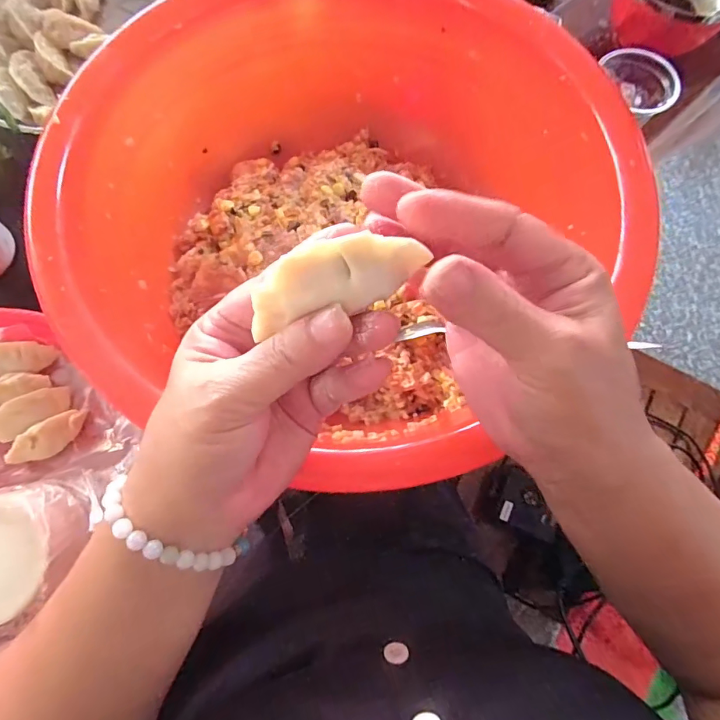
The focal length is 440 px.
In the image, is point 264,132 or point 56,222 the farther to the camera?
point 264,132

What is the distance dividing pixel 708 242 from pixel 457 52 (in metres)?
1.285

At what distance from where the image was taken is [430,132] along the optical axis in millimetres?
435

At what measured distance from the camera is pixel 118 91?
324 millimetres

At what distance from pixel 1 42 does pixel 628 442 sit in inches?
27.03

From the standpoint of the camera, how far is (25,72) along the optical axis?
446 millimetres

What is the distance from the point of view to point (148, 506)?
0.175 m

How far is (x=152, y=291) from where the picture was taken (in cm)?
35.8

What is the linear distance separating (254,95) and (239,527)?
38.9 centimetres

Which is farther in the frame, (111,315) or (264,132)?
(264,132)

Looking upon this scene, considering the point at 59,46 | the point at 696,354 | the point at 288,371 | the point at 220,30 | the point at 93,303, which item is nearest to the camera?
the point at 288,371

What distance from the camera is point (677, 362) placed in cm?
121.2

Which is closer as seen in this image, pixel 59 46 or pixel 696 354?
pixel 59 46

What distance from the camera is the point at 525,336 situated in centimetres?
15.8

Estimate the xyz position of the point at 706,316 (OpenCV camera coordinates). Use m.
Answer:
(0.923, -0.119, 1.266)

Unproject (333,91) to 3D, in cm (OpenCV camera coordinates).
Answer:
(-2.8, -26.3, 42.9)

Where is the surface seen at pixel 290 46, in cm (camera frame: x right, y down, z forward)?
(-6.4, -28.0, 38.8)

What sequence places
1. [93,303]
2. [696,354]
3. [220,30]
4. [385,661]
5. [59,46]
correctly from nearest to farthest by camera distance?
[385,661], [93,303], [220,30], [59,46], [696,354]

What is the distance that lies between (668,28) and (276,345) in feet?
1.861

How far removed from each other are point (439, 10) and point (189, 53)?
0.207 metres

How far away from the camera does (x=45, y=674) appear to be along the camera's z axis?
181 millimetres

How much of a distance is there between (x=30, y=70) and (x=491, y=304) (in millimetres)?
575

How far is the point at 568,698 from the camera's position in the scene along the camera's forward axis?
21.1cm
